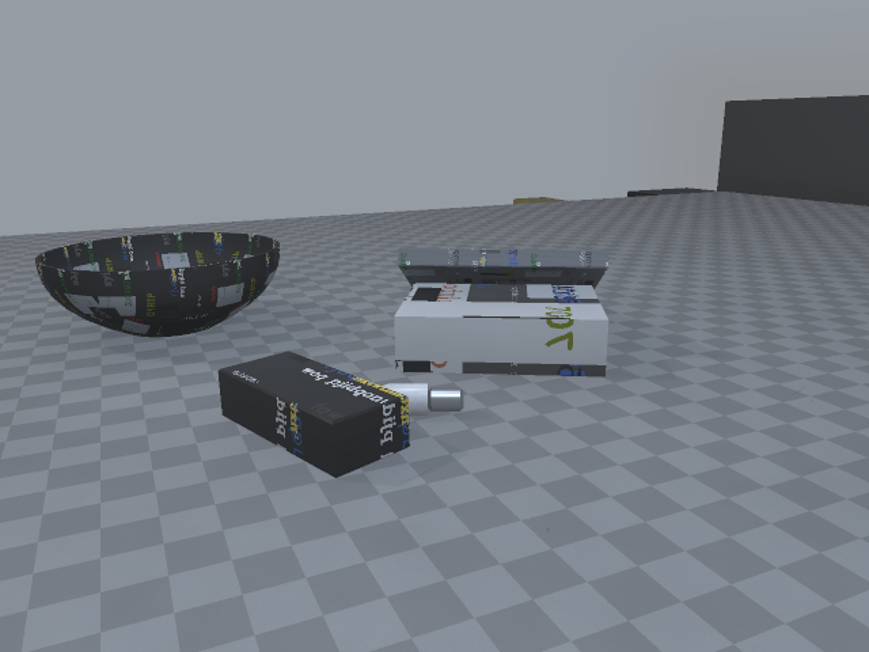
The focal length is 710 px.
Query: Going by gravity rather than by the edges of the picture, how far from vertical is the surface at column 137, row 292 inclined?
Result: 16 deg
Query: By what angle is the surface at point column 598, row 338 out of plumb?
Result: 0 deg
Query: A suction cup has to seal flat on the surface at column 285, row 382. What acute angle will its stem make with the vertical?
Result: 0 deg
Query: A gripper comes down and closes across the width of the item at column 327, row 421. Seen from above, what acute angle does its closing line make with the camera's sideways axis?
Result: 44 deg
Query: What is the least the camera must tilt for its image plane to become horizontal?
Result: 74 deg
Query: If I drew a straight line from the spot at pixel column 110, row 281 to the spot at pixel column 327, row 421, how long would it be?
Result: 175 mm
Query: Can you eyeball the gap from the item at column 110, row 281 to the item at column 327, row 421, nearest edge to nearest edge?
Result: 84 mm
